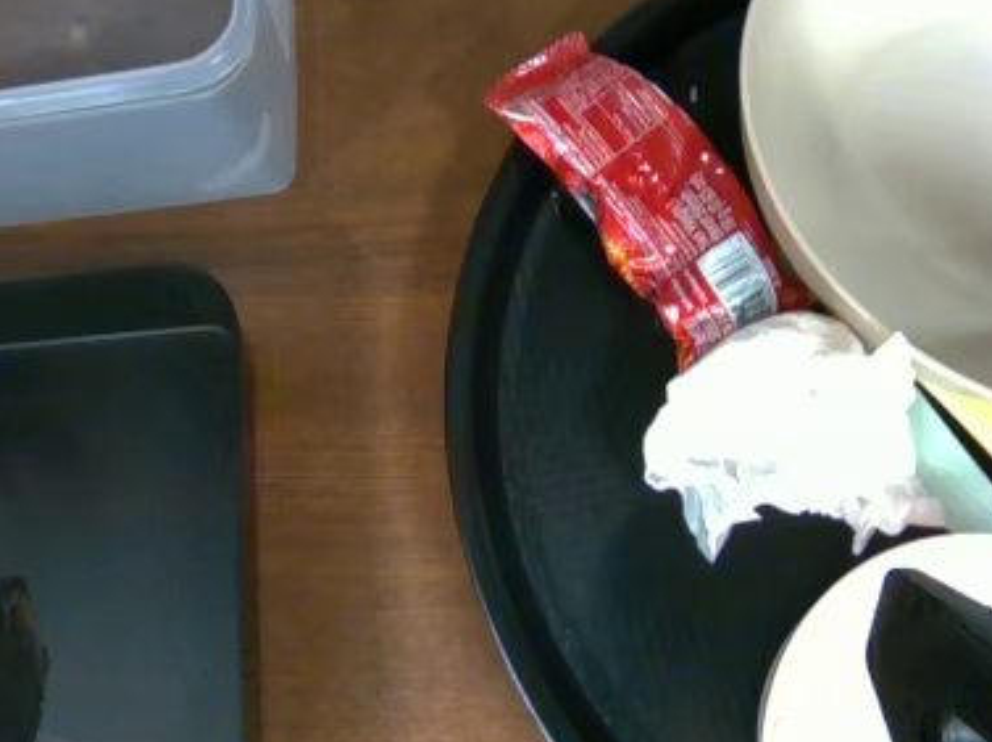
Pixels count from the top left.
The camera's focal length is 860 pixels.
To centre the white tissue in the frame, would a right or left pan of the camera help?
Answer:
right
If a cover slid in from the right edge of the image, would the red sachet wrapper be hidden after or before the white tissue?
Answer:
after
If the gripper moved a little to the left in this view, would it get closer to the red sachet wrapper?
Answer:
no
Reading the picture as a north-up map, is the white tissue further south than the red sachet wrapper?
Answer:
yes
